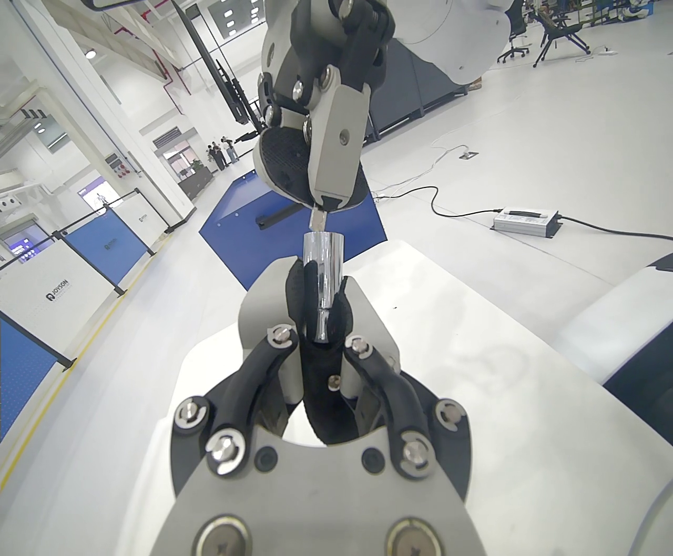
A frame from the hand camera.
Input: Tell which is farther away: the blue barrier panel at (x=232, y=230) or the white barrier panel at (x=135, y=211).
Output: The white barrier panel
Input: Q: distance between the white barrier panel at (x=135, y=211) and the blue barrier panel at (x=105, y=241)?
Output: ~51.1 in
